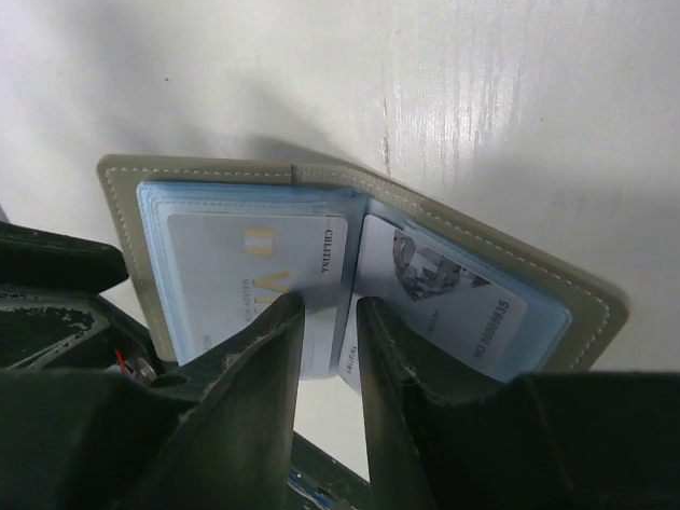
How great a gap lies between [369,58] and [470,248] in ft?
0.194

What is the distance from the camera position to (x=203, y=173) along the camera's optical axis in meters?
0.126

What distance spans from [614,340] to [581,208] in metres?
0.036

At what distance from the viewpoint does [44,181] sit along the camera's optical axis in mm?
353

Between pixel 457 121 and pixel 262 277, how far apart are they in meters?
0.078

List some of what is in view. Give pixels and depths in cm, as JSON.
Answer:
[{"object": "white card", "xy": [244, 264], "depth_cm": 13.9}]

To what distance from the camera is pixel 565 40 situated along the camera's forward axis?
0.083 m

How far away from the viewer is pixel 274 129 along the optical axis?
0.149 m

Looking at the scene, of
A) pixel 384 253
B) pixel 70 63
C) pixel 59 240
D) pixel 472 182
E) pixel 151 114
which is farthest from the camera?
pixel 70 63

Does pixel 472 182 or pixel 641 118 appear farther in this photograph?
pixel 472 182

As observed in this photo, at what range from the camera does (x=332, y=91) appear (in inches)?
4.92

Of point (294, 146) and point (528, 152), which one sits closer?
point (528, 152)

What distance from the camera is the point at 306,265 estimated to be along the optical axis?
141 mm

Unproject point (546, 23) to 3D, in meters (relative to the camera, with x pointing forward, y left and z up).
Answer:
(0.084, -0.042, 0.047)

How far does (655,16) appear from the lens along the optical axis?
7.4 cm

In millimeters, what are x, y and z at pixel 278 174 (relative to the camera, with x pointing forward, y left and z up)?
(129, 19, 25)

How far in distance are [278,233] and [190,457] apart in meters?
0.091

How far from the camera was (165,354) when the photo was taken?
0.606 feet
